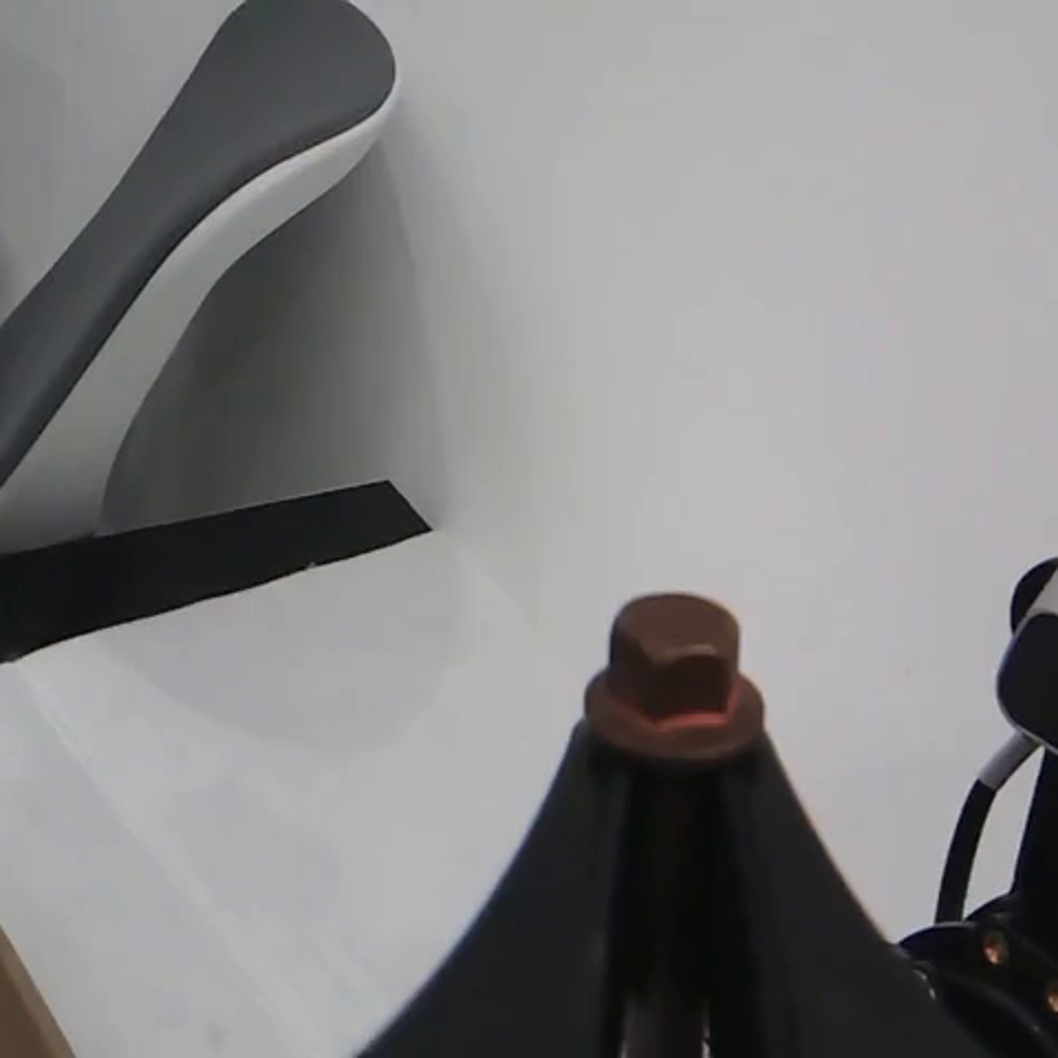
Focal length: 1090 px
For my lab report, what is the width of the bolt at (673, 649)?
0.5 inches.
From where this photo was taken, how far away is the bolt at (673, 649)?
3.8 inches.
